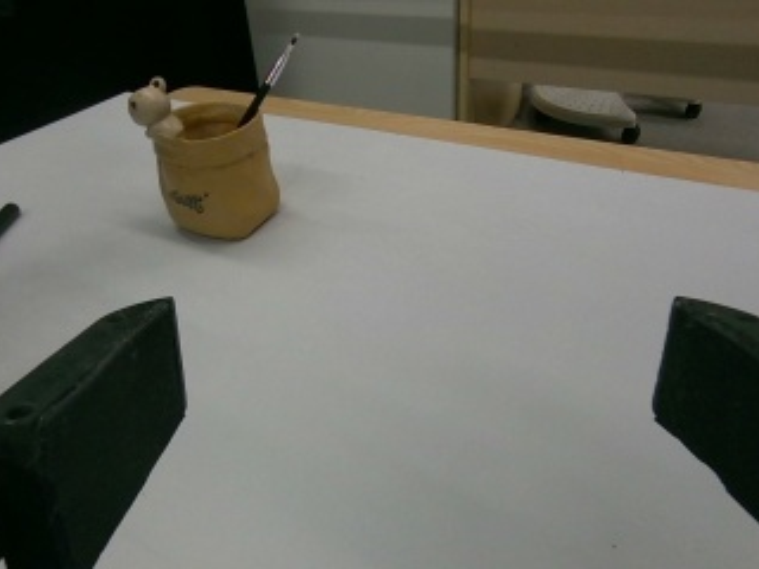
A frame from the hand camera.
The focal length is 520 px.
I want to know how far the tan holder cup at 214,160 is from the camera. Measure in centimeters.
33.1 cm

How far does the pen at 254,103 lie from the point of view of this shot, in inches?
13.9 in

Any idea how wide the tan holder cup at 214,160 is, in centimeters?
7.8 cm

